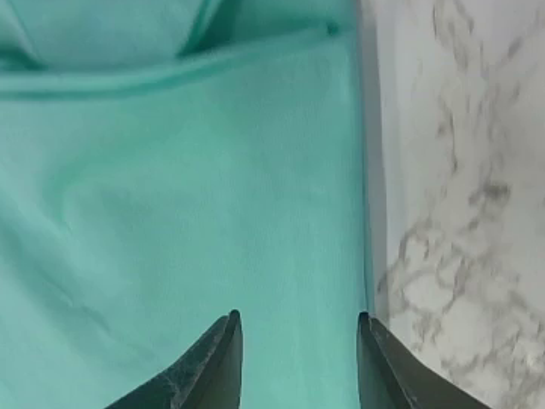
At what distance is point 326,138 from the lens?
19.2cm

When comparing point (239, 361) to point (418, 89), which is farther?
point (418, 89)

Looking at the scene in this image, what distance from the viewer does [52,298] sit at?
0.257m

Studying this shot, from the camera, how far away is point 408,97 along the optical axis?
18.7cm

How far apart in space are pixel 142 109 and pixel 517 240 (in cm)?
13.5

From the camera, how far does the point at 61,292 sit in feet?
0.833

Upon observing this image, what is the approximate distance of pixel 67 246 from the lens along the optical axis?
244mm

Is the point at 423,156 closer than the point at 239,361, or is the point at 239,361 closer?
the point at 239,361

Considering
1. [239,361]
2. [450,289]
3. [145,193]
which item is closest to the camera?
[239,361]

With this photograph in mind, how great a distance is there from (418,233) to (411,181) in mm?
18

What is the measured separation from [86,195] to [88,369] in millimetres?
85

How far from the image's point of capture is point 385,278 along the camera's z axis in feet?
0.686

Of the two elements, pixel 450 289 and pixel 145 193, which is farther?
pixel 145 193

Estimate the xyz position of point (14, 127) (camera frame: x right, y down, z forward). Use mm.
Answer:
(-99, -29, 234)

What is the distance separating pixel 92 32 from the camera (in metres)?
0.213

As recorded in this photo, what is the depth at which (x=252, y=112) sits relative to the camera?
198 millimetres

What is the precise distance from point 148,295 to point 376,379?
14.5 centimetres

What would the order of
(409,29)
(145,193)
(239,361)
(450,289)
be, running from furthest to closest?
1. (145,193)
2. (450,289)
3. (409,29)
4. (239,361)

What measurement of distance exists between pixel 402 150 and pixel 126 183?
0.103 m

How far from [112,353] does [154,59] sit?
12.8 centimetres

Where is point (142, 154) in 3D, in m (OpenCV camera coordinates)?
(-0.047, -0.018, 0.220)

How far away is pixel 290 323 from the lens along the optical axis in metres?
0.221

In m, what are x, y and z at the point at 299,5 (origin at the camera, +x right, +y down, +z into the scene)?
(0.009, -0.061, 0.185)
